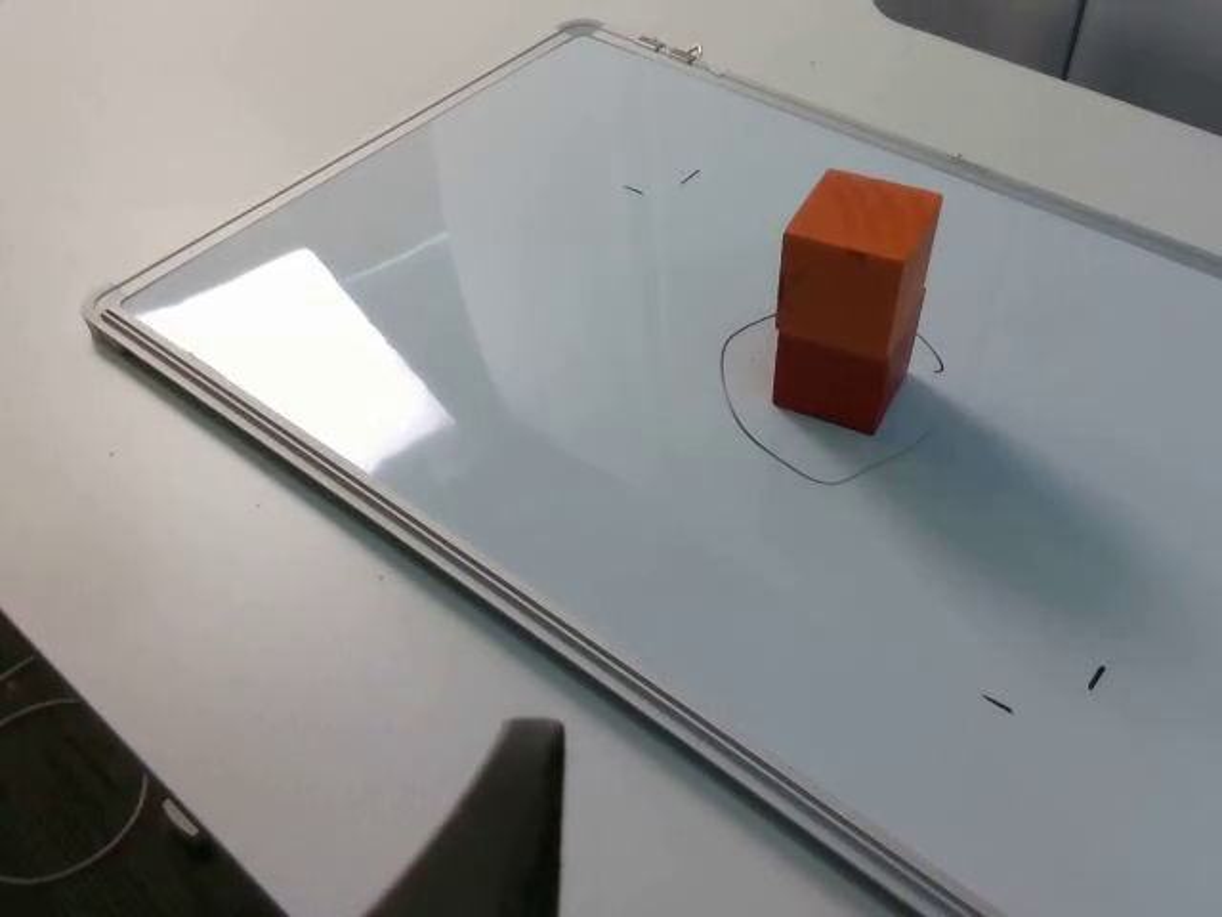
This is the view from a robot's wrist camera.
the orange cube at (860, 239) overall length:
106 mm
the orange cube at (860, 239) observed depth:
460 mm
